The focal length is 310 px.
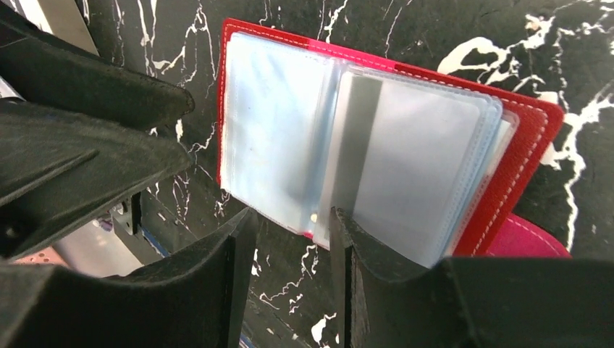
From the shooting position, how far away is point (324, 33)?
140 mm

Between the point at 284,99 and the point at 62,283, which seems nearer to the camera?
the point at 62,283

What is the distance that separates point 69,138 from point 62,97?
0.064m

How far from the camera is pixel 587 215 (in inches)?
4.11

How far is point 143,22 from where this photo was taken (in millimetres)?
216

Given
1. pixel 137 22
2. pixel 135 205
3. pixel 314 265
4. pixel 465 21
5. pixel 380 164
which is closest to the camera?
pixel 465 21

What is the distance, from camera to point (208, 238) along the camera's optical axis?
0.103 metres

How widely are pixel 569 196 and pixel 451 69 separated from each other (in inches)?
2.32

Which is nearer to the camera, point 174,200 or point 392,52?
point 392,52

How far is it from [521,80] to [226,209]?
19.0 centimetres

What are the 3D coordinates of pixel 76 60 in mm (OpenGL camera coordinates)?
(-114, 58, -154)

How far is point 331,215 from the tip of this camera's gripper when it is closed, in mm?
20

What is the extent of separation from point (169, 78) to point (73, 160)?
4.63 inches

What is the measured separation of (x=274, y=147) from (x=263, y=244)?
0.265ft

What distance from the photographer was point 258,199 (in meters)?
0.186

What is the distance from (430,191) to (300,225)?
7.7 cm

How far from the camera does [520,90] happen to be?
0.104m

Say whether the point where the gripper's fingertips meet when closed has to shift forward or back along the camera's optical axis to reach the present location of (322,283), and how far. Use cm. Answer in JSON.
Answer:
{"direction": "forward", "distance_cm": 4.5}

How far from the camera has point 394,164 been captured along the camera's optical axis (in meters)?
0.128

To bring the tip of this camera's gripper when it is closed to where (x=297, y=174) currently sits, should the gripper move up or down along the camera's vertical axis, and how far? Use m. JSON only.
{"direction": "up", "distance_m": 0.019}

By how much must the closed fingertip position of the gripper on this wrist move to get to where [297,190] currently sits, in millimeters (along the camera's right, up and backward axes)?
(3, 11, -18)

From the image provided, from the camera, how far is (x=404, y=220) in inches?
5.27

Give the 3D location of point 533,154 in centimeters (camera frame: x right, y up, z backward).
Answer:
(7.6, 0.8, -10.4)

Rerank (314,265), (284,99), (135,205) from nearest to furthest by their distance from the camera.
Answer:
(284,99) < (314,265) < (135,205)

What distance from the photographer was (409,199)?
129 millimetres

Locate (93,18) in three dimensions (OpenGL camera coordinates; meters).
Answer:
(-0.175, 0.130, -0.255)
